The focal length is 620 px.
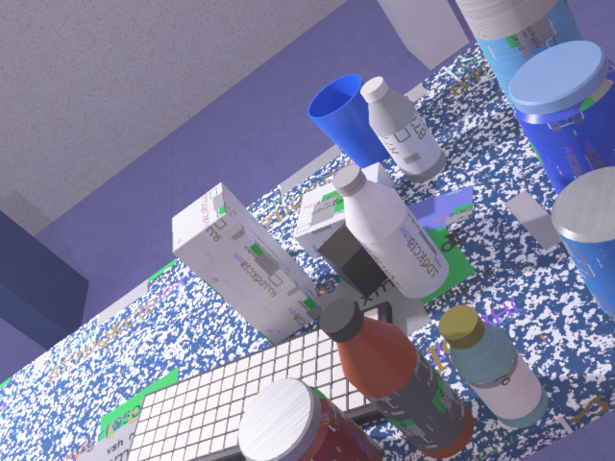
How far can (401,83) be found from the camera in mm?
2806

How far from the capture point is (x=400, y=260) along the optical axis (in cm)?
61.9

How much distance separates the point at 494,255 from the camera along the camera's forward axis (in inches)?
24.97

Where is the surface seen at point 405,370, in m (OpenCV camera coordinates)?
(0.071, 0.102, 0.458)

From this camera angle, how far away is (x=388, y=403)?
18.49 inches

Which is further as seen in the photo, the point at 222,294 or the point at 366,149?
the point at 366,149

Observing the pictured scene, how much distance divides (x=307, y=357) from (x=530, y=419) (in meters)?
0.248

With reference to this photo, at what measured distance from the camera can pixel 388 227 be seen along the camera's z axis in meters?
0.595

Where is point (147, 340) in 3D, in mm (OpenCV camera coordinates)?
(-237, 163, 918)

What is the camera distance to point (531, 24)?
1.907 feet

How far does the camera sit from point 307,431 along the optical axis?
475 millimetres

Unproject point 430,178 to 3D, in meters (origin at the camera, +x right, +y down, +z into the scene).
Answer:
(0.152, -0.065, 0.778)

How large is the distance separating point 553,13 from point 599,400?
0.345 m

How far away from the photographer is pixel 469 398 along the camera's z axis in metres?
0.543

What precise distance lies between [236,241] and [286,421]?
0.220m

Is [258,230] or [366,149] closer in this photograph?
[258,230]

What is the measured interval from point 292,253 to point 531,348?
38.1cm

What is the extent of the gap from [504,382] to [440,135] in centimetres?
43.7

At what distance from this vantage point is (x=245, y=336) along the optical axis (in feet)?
2.576

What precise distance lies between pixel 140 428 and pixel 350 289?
30.8 cm
